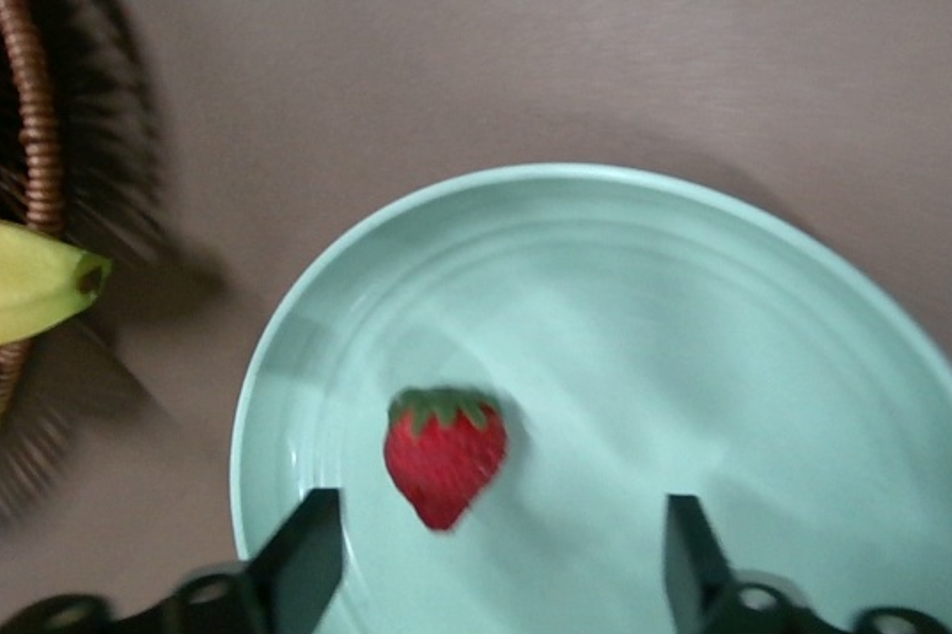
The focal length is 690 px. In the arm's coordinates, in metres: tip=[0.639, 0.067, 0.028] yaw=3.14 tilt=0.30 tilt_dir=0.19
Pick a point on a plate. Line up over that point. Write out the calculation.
Plate: pixel (718, 365)
Where the gripper would land: (538, 493)
Offset right in the picture: about 0.049 m
Offset up in the picture: about 0.040 m
Picture right, in the arm's axes = (cos(yaw), sin(yaw)) = (cos(3.14), sin(3.14)) = (-1.000, 0.002)
Picture up, in the arm's axes = (-sin(yaw), cos(yaw)) = (-0.002, -1.000)
Move = offset right * picture right + offset up * picture up = 0.049 * (-1.000, 0.002) + 0.040 * (-0.002, -1.000) = (-0.049, -0.040) m
Goal = tip + move = (0.639, 0.067) + (-0.049, -0.040) = (0.590, 0.027) m
Length of the move = sqrt((-0.049)^2 + (-0.040)^2) = 0.063 m
Lined up already (within 0.02 m)? 0.063 >= 0.02, so no
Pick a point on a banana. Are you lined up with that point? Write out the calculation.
Banana: pixel (27, 282)
Where the gripper would land: (538, 493)
Offset right in the picture: about -0.111 m
Offset up in the picture: about 0.064 m
Picture right, in the arm's axes = (cos(yaw), sin(yaw)) = (cos(3.14), sin(3.14)) = (-1.000, 0.002)
Picture up, in the arm's axes = (-sin(yaw), cos(yaw)) = (-0.002, -1.000)
Move = offset right * picture right + offset up * picture up = -0.111 * (-1.000, 0.002) + 0.064 * (-0.002, -1.000) = (0.111, -0.064) m
Goal = tip + move = (0.639, 0.067) + (0.111, -0.064) = (0.750, 0.003) m
Length of the move = sqrt(0.111^2 + (-0.064)^2) = 0.128 m
Lined up (within 0.02 m)? 0.128 >= 0.02, so no
